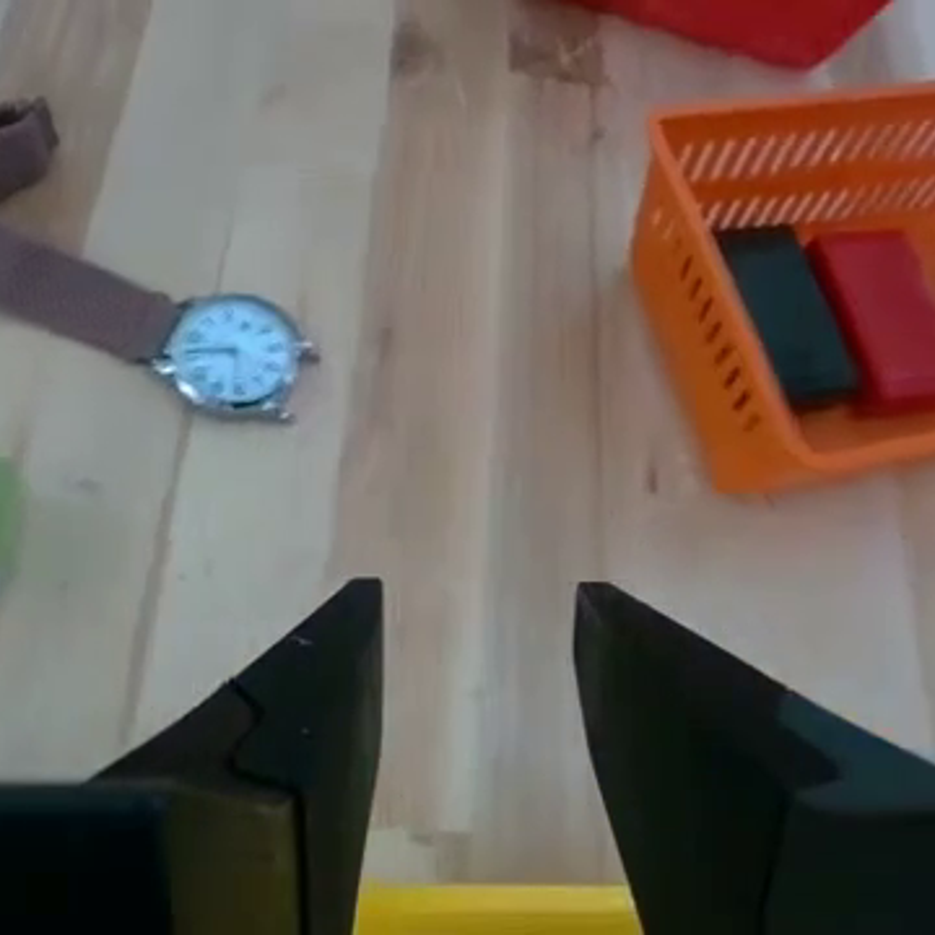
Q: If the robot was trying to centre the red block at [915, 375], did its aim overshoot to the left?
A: yes
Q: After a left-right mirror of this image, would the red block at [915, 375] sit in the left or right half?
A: left
